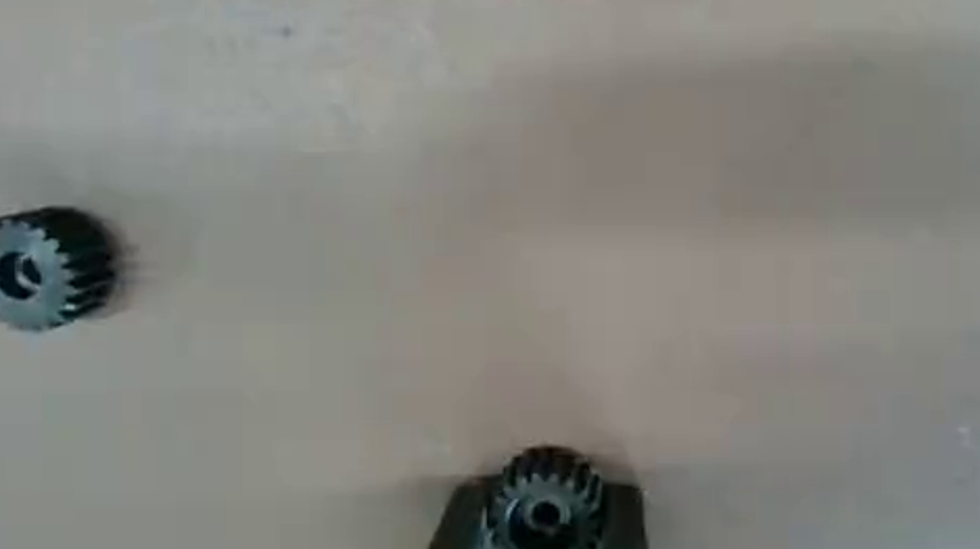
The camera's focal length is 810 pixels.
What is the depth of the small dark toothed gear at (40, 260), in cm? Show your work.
True size ≈ 2.1 cm
Edges: (31, 212), (54, 327)
Apparent size = √((54 − 31)² + (327 − 212)²) = 117 px
Distance = focal length × true size ÷ apparent size = 810 × 2.1 ÷ 117 = 14.5 cm
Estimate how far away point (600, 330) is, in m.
0.153
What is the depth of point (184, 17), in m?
0.145
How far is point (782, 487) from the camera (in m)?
0.158
